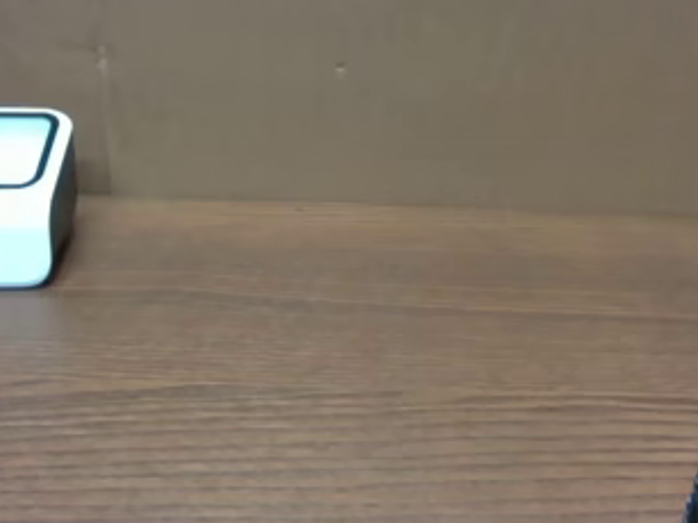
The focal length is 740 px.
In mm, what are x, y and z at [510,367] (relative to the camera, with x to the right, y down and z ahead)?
(94, 62, 439)

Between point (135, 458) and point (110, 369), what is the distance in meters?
0.077

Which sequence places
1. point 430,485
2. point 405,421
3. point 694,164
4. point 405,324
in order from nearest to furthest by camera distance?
point 430,485
point 405,421
point 405,324
point 694,164

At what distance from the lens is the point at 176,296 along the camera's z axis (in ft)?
1.610

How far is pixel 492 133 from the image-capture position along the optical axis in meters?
0.617

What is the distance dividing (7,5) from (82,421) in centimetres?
36.2

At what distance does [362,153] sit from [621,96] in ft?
0.711

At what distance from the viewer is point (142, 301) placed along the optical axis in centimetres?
48.3

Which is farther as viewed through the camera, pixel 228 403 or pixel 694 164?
pixel 694 164

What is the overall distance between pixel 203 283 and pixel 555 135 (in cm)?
31.9

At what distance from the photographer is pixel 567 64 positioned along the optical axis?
1.941ft

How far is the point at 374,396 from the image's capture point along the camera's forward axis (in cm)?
40.8

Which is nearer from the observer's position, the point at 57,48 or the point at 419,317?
the point at 419,317

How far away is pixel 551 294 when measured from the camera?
51.6 centimetres

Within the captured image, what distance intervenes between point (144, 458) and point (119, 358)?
0.087 meters

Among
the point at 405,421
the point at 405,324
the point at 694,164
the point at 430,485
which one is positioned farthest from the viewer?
the point at 694,164

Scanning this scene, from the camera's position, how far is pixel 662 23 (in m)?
0.579

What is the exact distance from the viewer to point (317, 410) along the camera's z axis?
1.297 feet

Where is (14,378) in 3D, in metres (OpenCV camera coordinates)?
(-0.185, 0.065, 0.403)

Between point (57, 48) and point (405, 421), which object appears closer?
point (405, 421)

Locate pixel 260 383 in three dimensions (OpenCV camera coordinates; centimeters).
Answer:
(-5.0, 6.7, 41.3)

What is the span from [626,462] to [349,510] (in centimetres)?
14.2

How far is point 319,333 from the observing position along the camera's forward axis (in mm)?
460
